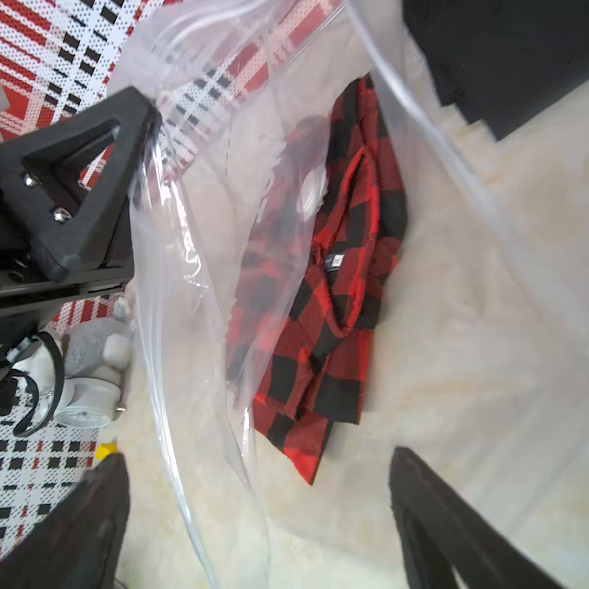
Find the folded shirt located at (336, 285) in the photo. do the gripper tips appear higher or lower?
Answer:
Lower.
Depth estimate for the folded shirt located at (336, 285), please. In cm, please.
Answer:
29.3 cm.
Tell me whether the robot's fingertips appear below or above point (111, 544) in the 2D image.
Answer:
Above.
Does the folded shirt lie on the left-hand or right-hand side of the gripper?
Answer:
Right.
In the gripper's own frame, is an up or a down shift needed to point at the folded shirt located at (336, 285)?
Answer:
Down.
